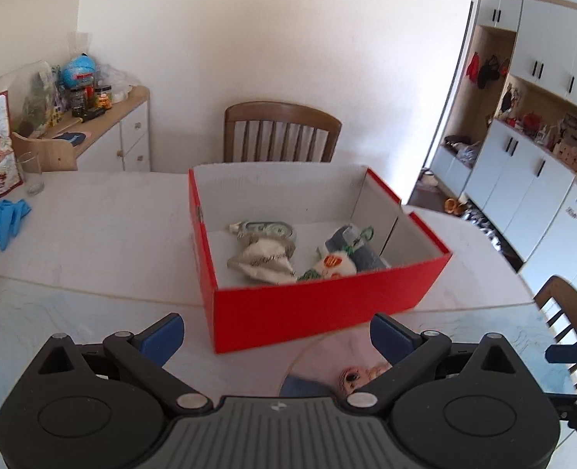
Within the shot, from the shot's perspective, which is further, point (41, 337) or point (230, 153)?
point (230, 153)

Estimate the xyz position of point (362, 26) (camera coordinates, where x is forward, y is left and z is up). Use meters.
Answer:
(0.896, -0.296, 0.819)

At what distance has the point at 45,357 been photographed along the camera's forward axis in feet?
0.205

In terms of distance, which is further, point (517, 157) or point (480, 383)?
point (517, 157)

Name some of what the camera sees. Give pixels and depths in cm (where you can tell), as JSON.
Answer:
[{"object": "crumpled silver wrapper", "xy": [265, 259], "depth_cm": 34.2}, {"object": "green cord", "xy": [309, 275]}, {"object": "pale green tape dispenser", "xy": [269, 230]}, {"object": "drinking glass", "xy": [29, 170]}]

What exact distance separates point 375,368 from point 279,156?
102.9 cm

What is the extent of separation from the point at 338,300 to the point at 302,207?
216 millimetres

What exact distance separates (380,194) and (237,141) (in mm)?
808

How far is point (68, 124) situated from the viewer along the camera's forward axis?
2.138 ft

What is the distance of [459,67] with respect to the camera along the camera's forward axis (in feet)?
7.270

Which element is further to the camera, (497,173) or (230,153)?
(497,173)

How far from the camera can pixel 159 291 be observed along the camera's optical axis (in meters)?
0.323

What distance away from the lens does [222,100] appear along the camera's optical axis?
104.5 cm

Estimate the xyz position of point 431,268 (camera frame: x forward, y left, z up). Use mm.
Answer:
(303, -165, -38)

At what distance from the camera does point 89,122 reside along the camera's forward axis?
0.680 m

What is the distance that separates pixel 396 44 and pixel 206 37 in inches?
29.65

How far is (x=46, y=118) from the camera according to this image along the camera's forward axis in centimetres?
58.6

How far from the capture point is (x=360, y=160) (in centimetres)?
129.0
